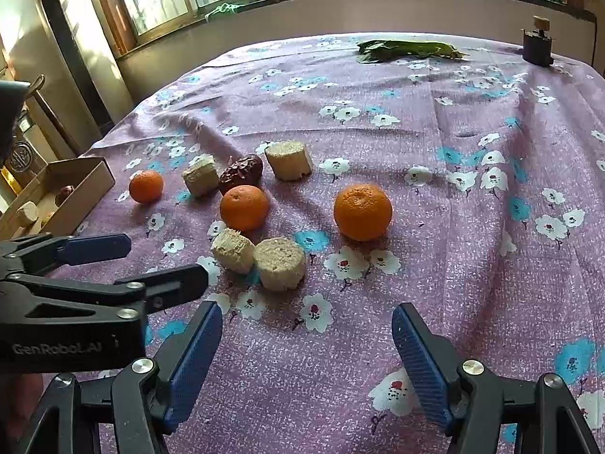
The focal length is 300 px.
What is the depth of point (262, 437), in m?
0.12
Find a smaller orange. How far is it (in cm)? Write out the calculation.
Location: (243, 206)
Opposite edges: (219, 208), (269, 208)
Apparent size = 269 − 219 = 50 px
Real size ≈ 3.5 cm
Depth = focal length × real size / apparent size = 300 × 3.5 / 50 = 21.0 cm
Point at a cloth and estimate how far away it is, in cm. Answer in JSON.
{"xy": [541, 239], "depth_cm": 15.1}
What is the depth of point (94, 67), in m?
1.34
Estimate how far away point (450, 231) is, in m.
0.16
